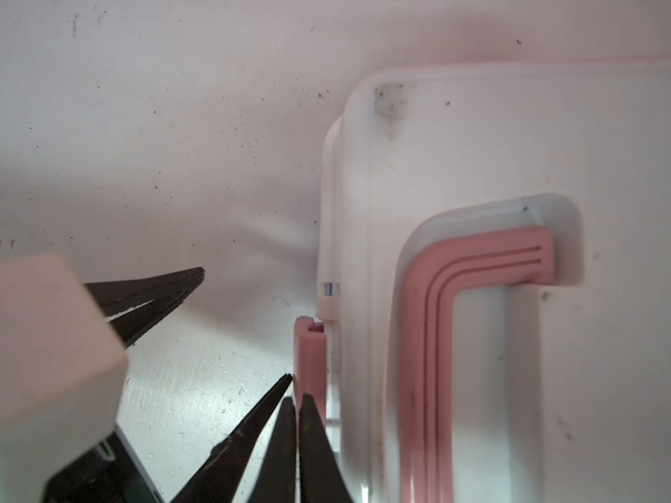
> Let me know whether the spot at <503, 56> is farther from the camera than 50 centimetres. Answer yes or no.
no
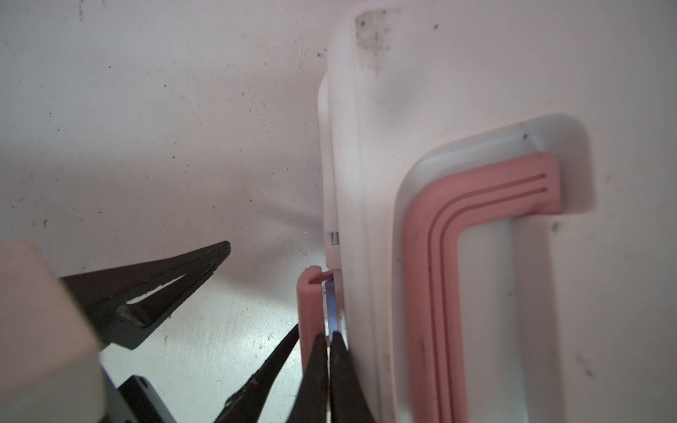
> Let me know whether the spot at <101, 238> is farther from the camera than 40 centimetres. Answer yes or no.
no
